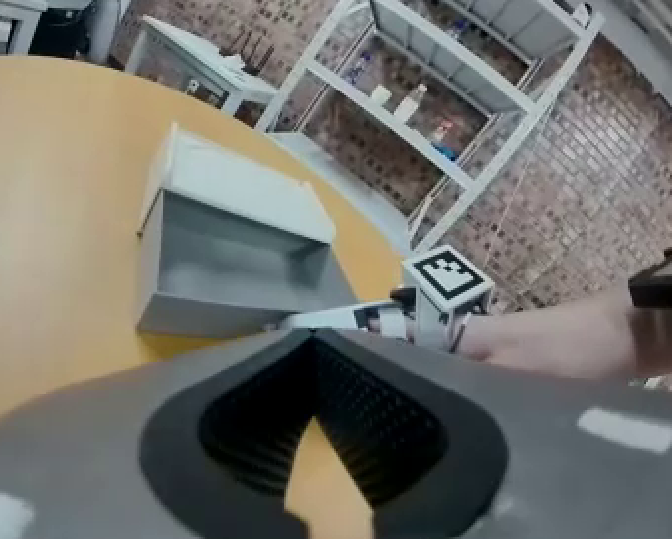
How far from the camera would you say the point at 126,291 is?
8.47 inches

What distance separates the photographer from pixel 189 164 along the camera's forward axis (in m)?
0.28

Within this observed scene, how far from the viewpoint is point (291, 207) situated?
39.3 cm

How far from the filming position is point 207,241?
0.32 meters

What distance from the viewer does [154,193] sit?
9.89 inches

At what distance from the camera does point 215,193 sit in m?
0.29

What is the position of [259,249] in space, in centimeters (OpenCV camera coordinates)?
(-9.8, -2.4, 38.2)

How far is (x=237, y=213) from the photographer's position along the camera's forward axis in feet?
1.02

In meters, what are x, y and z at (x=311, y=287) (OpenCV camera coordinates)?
(-0.032, 0.024, 0.403)

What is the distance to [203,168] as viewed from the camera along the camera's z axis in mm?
300

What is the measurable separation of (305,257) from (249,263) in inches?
3.57

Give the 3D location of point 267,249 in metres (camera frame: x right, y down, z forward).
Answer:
(-0.090, -0.024, 0.393)

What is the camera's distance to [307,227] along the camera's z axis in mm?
385
